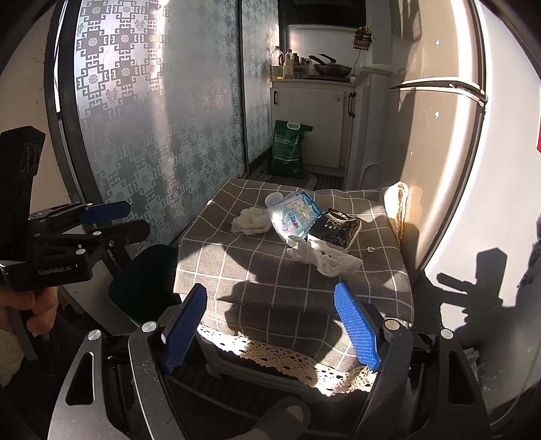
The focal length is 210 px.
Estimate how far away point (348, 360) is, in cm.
17.2
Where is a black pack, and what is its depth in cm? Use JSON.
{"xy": [338, 228], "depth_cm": 25.4}
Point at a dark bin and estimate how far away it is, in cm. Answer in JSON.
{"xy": [145, 284], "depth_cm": 49.9}
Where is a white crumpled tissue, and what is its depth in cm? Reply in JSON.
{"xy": [324, 259], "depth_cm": 19.8}
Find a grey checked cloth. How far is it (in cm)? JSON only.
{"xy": [257, 267], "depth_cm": 21.9}
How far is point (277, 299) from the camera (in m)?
0.196
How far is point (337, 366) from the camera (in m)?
0.176
